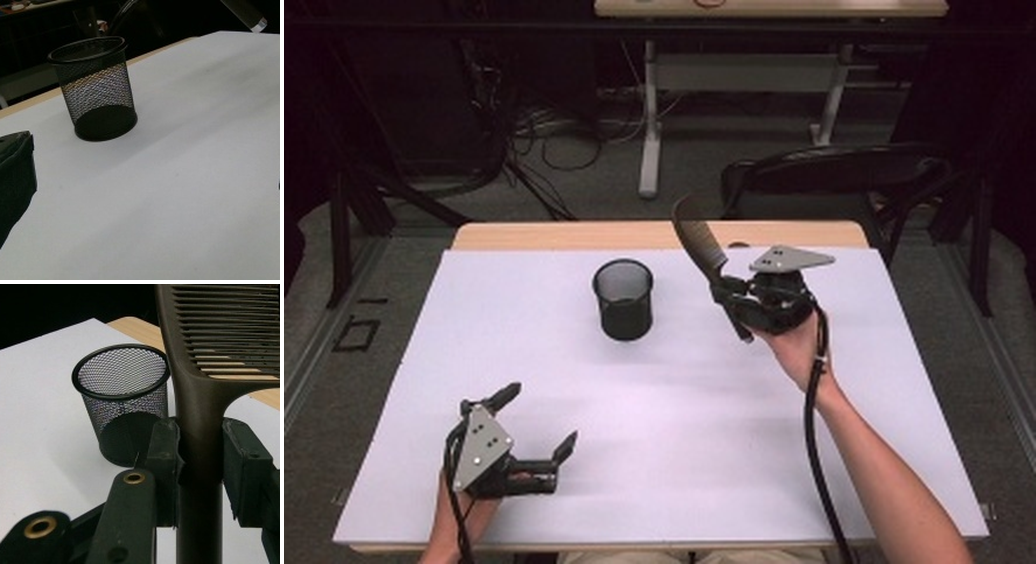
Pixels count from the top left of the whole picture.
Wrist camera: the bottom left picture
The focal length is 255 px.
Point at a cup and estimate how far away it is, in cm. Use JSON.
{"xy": [121, 401], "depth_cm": 20.4}
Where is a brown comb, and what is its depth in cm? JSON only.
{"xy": [199, 383], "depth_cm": 9.2}
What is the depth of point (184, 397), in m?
0.095
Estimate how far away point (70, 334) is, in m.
0.502
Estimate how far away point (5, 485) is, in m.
0.259
